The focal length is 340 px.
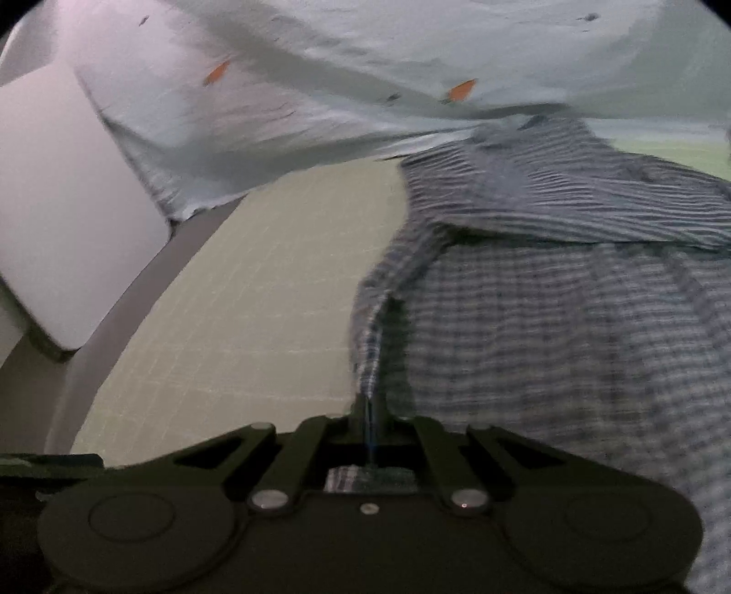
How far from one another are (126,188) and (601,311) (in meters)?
0.804

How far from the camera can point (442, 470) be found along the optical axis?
65 millimetres

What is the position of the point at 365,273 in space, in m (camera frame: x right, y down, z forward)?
(-0.009, -0.042, 0.331)

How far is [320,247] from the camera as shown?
0.394 m

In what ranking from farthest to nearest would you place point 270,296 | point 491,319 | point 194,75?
point 194,75 > point 270,296 > point 491,319

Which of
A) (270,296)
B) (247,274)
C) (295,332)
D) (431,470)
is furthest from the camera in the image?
(247,274)

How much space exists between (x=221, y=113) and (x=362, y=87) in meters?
0.283

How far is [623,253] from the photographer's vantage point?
24.6 centimetres

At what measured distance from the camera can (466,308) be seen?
0.848 ft

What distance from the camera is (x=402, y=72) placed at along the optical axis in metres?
0.456

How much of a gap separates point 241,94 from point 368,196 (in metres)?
0.359

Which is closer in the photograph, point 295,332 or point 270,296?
point 295,332

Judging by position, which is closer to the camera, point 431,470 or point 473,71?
point 431,470

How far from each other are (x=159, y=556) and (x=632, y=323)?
10.83 inches

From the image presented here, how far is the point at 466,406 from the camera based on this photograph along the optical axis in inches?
7.87

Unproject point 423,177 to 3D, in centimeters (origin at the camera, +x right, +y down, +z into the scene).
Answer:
(5.8, -16.3, 37.3)

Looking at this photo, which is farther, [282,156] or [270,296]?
[282,156]

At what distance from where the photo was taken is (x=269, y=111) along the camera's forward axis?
0.541 meters

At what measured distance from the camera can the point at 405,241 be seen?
1.038 ft

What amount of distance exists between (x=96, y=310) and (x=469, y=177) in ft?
2.125

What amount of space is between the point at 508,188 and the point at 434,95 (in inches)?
10.76

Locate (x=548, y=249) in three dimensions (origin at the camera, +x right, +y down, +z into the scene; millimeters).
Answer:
(157, -62, 277)

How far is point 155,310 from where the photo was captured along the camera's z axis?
421 millimetres
